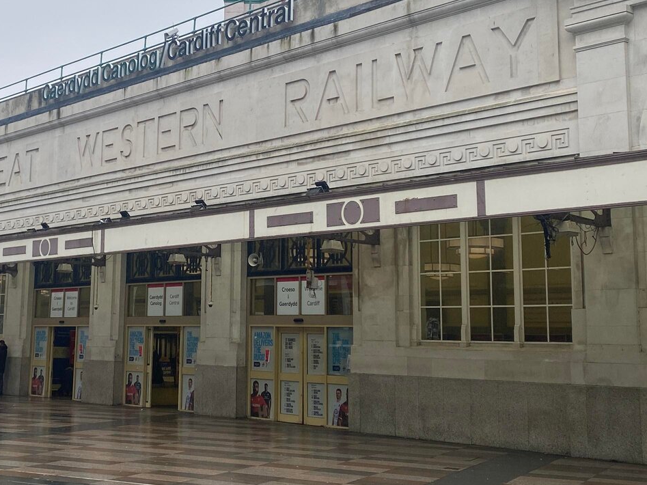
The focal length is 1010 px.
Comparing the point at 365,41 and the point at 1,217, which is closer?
the point at 365,41

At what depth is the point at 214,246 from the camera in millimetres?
22924

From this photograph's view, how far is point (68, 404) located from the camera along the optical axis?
1046 inches

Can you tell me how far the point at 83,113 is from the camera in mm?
27114

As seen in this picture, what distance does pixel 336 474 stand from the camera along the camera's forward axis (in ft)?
45.9

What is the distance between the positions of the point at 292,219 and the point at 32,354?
15235 mm

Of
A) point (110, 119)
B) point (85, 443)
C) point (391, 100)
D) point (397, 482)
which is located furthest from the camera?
point (110, 119)

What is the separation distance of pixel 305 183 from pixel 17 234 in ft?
25.7

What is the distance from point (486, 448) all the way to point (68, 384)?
14.9m

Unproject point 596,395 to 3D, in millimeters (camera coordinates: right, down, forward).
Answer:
(4207, 2366, 16803)

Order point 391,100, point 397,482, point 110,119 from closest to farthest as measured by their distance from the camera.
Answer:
point 397,482
point 391,100
point 110,119

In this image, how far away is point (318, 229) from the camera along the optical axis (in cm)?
1708

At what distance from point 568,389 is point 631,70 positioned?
5.19 m

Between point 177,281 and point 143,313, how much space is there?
64.6 inches

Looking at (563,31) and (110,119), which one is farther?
(110,119)

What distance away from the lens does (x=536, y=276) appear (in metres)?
17.9

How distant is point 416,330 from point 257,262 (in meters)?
4.46

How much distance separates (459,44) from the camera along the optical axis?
18901 mm

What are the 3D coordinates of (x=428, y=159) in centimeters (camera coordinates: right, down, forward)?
(190, -155, 1903)

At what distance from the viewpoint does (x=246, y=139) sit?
22686mm

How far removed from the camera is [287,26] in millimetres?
22317

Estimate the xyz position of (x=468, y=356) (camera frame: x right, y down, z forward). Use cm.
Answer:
(250, 199, 1853)

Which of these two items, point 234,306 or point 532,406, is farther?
point 234,306
